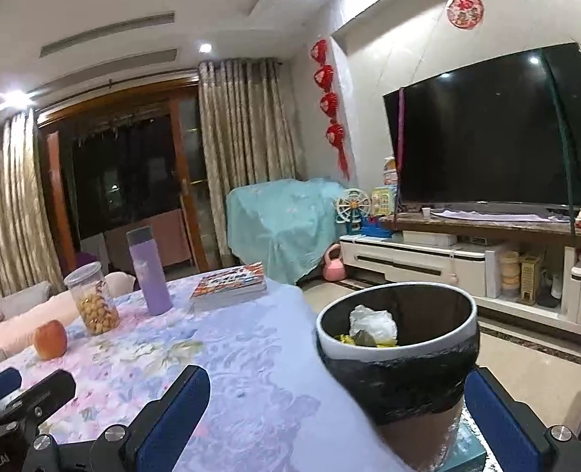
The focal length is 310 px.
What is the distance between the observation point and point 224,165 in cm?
273.0

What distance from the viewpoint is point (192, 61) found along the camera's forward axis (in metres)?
2.48

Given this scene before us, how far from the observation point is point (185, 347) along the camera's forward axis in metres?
0.42

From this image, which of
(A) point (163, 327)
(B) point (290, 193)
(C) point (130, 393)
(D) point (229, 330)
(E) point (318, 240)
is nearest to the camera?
(C) point (130, 393)

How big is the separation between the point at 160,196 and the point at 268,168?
1476mm

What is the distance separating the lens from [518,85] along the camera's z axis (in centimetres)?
89.4

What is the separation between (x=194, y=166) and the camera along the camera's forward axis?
9.342ft

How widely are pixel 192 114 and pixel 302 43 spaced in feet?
4.14

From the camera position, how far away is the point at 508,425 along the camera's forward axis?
0.06m

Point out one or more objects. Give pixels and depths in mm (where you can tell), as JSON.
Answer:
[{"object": "white crumpled wad", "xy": [373, 323], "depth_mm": 380}, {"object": "trash bin", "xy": [396, 336]}]

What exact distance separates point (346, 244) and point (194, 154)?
178.8 cm

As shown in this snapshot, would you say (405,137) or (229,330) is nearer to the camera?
(229,330)

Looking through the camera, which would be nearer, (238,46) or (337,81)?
(337,81)

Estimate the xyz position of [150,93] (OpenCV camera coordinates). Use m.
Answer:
(-1.377, -1.400, 2.518)

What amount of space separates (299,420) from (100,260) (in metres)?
3.91

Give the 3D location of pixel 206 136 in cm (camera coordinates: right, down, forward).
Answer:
(-77.9, -91.3, 263.2)

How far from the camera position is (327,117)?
8.168ft

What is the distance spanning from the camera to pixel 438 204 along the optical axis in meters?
1.47
